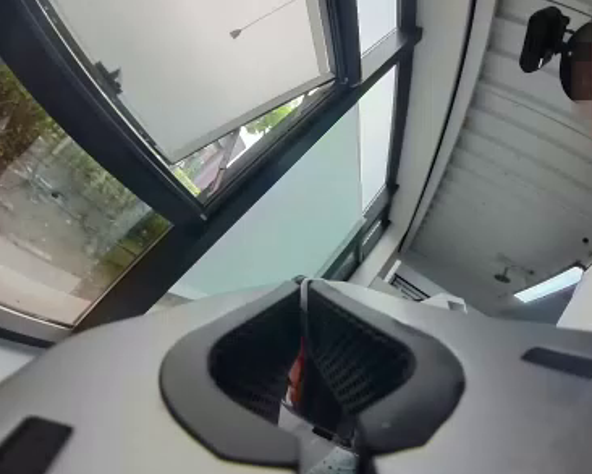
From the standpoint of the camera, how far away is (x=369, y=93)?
1218mm

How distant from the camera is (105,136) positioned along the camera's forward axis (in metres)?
0.395

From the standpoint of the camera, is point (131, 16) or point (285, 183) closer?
point (131, 16)

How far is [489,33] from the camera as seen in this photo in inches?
31.18

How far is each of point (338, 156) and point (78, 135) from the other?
1.227 m

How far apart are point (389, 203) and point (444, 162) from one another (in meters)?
0.836

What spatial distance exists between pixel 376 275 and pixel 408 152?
1.786 meters

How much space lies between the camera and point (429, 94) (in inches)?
52.55

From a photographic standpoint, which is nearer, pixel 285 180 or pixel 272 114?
pixel 272 114

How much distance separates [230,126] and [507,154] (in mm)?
2106

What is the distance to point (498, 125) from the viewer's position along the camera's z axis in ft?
4.541

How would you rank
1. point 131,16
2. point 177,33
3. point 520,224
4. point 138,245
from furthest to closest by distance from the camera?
point 520,224
point 138,245
point 177,33
point 131,16

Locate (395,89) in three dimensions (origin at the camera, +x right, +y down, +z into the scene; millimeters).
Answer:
(689, -965, 1372)

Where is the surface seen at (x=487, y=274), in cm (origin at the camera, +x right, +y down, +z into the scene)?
(277.9, 70.3, 316.3)

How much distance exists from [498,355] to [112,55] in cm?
89.7

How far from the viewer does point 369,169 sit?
1947 mm

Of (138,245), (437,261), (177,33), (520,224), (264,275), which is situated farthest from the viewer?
(437,261)

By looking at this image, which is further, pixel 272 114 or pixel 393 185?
pixel 393 185

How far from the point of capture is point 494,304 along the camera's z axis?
3.702 metres

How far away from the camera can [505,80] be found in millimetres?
1076

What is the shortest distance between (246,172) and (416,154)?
5.778 ft

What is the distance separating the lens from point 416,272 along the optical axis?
177.10 inches

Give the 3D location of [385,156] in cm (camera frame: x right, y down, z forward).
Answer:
(81.1, -69.5, 201.9)
